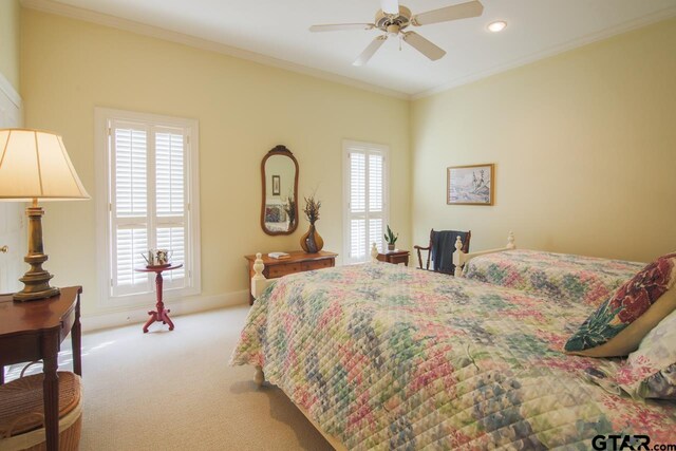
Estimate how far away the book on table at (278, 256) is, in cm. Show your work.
Edge pixels: (267, 255), (290, 255)
Physical span ~ 26.9 cm
Span in pixels = 290 - 267 = 23 px
Focal length ~ 350 px
Distance = focal length * physical span / span in pixels = 350 * 26.9 / 23 = 409.3 cm
